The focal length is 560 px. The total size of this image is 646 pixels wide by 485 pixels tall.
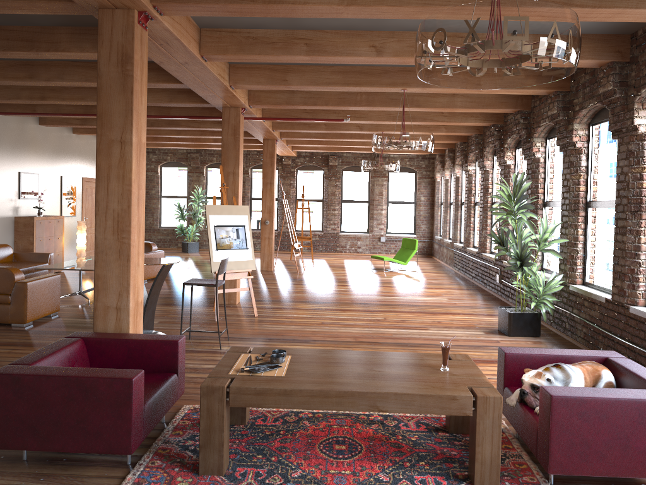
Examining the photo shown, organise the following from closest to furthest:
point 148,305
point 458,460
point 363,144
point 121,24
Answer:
point 458,460 → point 121,24 → point 148,305 → point 363,144

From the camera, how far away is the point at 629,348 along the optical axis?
552cm

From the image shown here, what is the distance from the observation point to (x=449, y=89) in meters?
7.18

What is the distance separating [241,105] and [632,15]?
18.2ft

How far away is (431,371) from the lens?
366cm

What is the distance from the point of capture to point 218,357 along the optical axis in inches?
228

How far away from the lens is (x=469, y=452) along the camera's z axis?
131 inches

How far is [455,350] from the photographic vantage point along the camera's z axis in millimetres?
6350

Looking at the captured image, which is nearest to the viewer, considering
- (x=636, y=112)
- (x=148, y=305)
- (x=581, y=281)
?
(x=636, y=112)

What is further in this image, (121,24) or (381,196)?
(381,196)

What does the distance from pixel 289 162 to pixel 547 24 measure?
15.4m

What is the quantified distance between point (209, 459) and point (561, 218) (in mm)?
5721

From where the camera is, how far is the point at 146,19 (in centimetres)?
450

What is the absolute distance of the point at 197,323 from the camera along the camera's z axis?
7.41 metres

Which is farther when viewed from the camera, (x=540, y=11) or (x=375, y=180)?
(x=375, y=180)

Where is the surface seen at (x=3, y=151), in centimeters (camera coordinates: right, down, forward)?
(-606, -124, 1059)

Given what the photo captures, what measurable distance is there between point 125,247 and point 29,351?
2475mm

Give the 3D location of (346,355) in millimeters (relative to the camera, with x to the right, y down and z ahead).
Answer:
(164, 988, 3989)

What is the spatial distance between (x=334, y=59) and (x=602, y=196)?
3.57 metres

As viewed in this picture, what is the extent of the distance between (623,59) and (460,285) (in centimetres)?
673

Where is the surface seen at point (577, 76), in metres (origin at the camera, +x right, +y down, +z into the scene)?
(3.11, -1.72, 6.84)

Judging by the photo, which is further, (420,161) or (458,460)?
(420,161)

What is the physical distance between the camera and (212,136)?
43.2 feet
